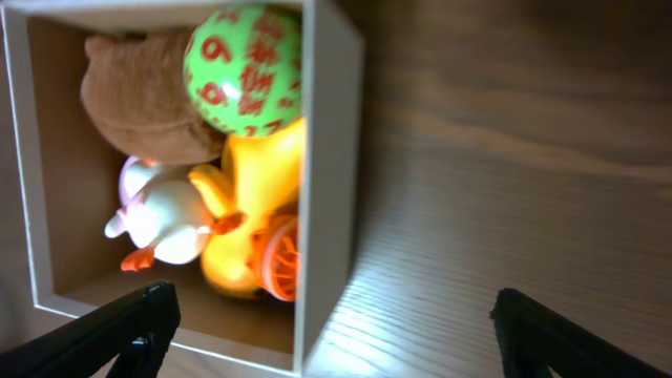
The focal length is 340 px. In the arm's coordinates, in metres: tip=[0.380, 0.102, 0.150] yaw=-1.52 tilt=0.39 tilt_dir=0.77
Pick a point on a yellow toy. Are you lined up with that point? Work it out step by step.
Yellow toy: at (248, 190)
Spot straight below the gripper: (391, 206)
Error right in the image ≈ -0.079 m
Error up in the image ≈ 0.018 m
Image right, in the arm's axes = (cos(yaw), sin(yaw)) = (cos(-1.52), sin(-1.52)) = (0.051, -0.999)
Image up, in the arm's axes = (-sin(yaw), cos(yaw)) = (0.999, 0.051)
Move = error right × image right + error up × image up = -0.079 × (0.051, -0.999) + 0.018 × (0.999, 0.051) = (0.014, 0.080) m
Goal = tip + move = (0.380, 0.102) + (0.014, 0.080) = (0.394, 0.182) m
Distance to move = √(0.014² + 0.080²) = 0.081 m
Lined up (within 0.02 m)? 0.081 ≥ 0.02, so no
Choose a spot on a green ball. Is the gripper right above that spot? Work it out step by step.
Green ball: at (244, 48)
Spot straight below the gripper: (391, 206)
Error right in the image ≈ -0.055 m
Error up in the image ≈ 0.087 m
Image right, in the arm's axes = (cos(yaw), sin(yaw)) = (cos(-1.52), sin(-1.52)) = (0.051, -0.999)
Image up, in the arm's axes = (-sin(yaw), cos(yaw)) = (0.999, 0.051)
Move = error right × image right + error up × image up = -0.055 × (0.051, -0.999) + 0.087 × (0.999, 0.051) = (0.084, 0.059) m
Goal = tip + move = (0.380, 0.102) + (0.084, 0.059) = (0.464, 0.161) m
Distance to move = √(0.084² + 0.059²) = 0.103 m
Lined up (within 0.02 m)? 0.103 ≥ 0.02, so no
